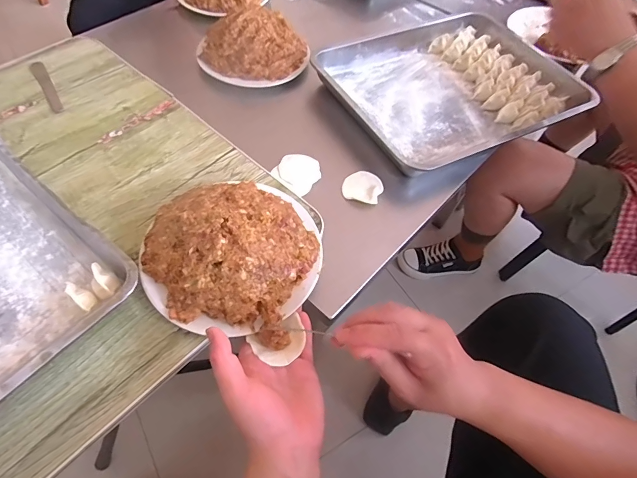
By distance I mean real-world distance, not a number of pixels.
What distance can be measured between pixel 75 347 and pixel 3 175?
0.303 m

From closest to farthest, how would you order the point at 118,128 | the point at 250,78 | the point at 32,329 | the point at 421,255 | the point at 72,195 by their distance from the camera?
the point at 32,329
the point at 72,195
the point at 118,128
the point at 250,78
the point at 421,255

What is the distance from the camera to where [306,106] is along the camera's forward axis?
73.6 cm

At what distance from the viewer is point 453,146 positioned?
67.6 centimetres

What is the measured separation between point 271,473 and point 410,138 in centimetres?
56.7

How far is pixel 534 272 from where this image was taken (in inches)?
50.30

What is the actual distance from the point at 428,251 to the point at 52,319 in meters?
1.004

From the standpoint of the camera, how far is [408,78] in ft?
2.556

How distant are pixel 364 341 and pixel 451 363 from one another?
7.4 centimetres

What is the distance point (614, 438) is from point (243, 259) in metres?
0.384

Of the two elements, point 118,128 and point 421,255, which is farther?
point 421,255

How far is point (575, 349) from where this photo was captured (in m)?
0.525

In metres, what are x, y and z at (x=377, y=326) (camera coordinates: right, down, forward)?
(0.050, 0.076, 0.315)

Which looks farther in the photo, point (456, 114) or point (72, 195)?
point (456, 114)

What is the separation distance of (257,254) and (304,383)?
5.64 inches

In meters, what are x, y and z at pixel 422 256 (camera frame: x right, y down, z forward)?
(0.323, 0.058, 1.171)

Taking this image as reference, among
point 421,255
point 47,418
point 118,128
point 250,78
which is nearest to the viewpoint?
point 47,418

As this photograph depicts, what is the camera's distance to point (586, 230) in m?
0.814

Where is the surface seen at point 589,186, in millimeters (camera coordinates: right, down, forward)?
(553, -106, 795)

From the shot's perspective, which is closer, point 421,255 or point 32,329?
point 32,329

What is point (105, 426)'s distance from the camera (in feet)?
1.163

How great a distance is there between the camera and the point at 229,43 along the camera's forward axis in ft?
2.270

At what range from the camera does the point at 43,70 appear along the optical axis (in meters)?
0.653
